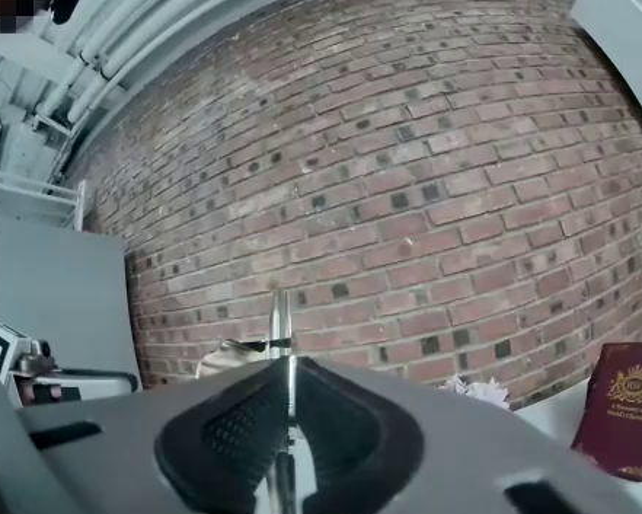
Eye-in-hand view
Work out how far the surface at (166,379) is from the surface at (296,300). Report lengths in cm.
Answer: Roughly 65 centimeters
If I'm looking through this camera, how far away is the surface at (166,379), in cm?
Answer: Roughly 67 centimeters
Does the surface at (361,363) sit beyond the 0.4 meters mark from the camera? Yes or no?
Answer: Yes
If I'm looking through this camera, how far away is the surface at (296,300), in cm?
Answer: Roughly 57 centimeters
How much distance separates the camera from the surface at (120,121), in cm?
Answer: Roughly 94 centimeters
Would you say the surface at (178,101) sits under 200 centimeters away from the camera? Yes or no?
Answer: Yes
